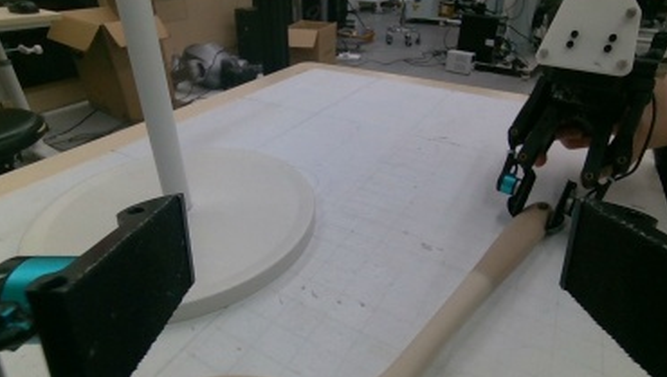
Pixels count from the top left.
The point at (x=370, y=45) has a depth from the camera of 367cm.
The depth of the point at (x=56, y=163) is 39cm.
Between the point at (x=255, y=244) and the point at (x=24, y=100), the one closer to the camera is the point at (x=255, y=244).
